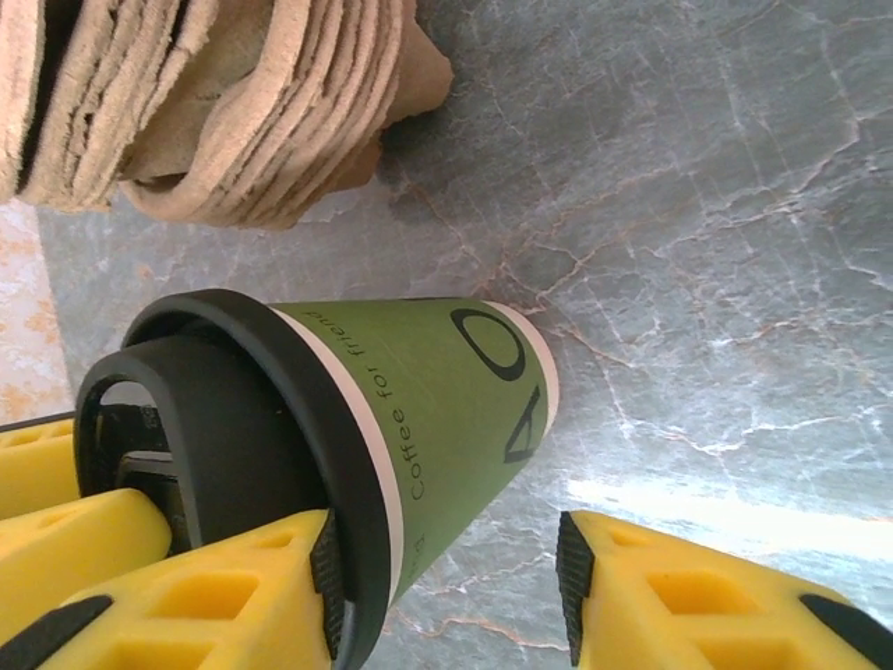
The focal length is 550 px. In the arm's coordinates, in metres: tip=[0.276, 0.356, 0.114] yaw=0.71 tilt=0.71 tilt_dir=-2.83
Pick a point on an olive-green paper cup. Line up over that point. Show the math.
Olive-green paper cup: pixel (447, 405)
Going straight down, the gripper lands at: (648, 396)
Gap right in the picture ≈ -0.019 m
Gap up in the picture ≈ 0.013 m
Picture right, in the arm's axes = (cos(yaw), sin(yaw)) = (cos(0.71), sin(0.71)) = (0.758, 0.652)
Picture up, in the arm's axes = (-sin(yaw), cos(yaw)) = (-0.652, 0.758)
Move = gap right × picture right + gap up × picture up = -0.019 × (0.758, 0.652) + 0.013 × (-0.652, 0.758) = (-0.023, -0.003) m
New position = tip + move = (0.276, 0.356) + (-0.023, -0.003) = (0.253, 0.353) m
Length of the move = √((-0.023)² + (-0.003)²) = 0.023 m
Lined up already (within 0.02 m)? 0.023 ≥ 0.02, so no
